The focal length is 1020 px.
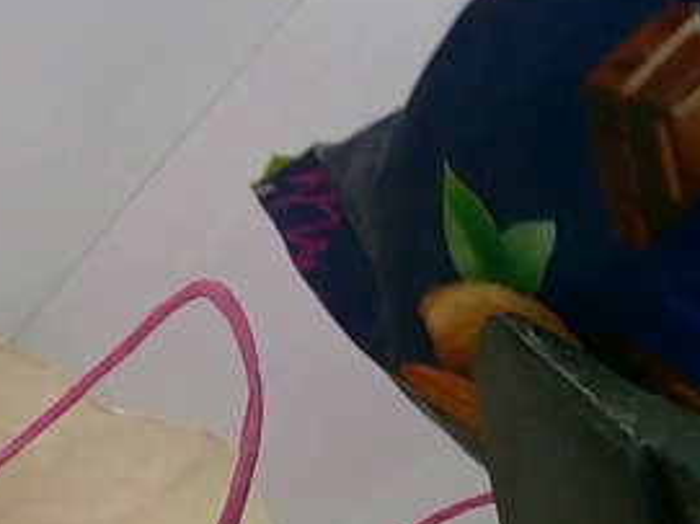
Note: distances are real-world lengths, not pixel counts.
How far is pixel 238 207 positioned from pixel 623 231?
507 millimetres

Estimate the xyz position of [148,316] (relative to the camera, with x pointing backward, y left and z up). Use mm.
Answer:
(-644, 130, -35)

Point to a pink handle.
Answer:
(251, 411)

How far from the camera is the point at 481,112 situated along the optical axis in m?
0.132

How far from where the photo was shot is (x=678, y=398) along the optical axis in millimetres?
132

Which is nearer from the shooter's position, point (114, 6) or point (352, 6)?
point (114, 6)

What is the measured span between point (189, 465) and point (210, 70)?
1.050ft

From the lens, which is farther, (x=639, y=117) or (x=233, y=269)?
(x=233, y=269)

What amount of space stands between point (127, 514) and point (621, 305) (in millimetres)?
241

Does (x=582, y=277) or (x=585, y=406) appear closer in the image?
(x=585, y=406)

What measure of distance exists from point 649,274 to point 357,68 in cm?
48.3

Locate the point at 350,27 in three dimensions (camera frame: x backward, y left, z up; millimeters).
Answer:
(-596, 1, 138)

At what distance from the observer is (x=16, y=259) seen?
59.8 centimetres

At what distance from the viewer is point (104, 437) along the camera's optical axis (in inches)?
12.28

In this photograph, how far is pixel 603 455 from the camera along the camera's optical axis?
0.102 metres

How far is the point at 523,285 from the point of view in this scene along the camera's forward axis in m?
0.137

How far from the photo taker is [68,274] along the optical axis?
0.661 meters

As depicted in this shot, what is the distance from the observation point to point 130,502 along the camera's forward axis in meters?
0.330
